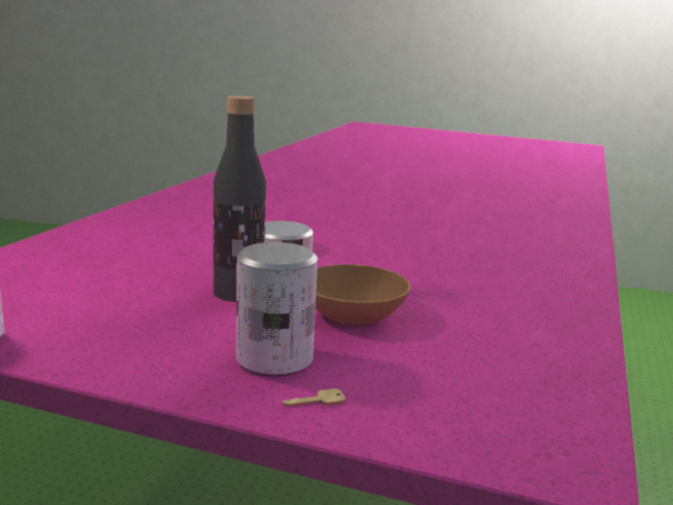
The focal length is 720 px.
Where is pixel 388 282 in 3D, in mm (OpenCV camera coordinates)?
(61, 35, 846)

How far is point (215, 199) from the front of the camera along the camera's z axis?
2.680 feet

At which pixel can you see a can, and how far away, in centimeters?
(275,308), 64.5 centimeters

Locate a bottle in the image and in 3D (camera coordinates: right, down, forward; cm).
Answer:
[237, 197], at (-11.0, -6.1, 80.2)

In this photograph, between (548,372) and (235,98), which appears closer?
(548,372)

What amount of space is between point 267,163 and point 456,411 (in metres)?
1.109

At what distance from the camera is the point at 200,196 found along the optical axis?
131.9cm

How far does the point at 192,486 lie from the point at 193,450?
0.478 feet

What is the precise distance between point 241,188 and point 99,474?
1.173 m

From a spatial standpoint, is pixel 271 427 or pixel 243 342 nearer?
pixel 271 427

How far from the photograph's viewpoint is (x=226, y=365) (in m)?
0.686

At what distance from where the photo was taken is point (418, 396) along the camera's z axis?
64.9 centimetres

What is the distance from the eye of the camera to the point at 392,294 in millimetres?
834

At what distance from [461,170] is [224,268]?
984 millimetres

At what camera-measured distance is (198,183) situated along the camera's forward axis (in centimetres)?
142.3

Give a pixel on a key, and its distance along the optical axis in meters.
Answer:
(321, 397), 0.630 meters

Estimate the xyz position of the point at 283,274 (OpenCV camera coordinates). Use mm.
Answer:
(-47, 20, 636)

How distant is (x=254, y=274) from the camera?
2.099 feet

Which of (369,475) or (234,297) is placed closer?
(369,475)

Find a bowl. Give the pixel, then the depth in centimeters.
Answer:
(358, 289), 85.7 centimeters

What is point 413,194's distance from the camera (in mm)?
1423
